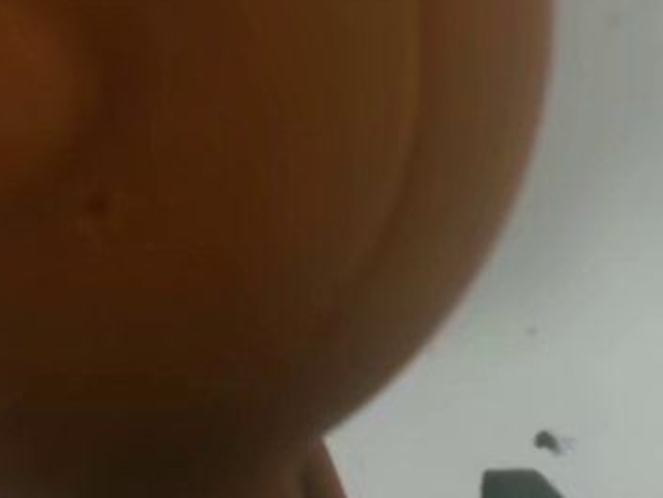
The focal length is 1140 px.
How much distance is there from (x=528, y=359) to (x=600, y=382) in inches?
0.47

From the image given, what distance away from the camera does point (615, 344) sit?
174 mm

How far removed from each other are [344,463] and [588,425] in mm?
38

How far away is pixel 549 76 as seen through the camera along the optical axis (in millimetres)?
157

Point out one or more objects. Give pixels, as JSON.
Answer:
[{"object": "brown teapot", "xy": [123, 100]}]

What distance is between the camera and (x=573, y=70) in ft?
0.516

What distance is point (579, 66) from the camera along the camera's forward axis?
0.157 meters

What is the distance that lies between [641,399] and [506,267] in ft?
0.103

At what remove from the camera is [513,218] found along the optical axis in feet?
0.539

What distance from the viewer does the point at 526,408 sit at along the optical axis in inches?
6.96

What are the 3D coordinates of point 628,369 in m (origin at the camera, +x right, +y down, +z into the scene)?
(0.045, 0.018, 0.175)

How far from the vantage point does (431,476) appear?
18.1 cm

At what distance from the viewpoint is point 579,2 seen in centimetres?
15.3

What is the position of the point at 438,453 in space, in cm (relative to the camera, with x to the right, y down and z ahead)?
(1.7, 3.2, 17.9)
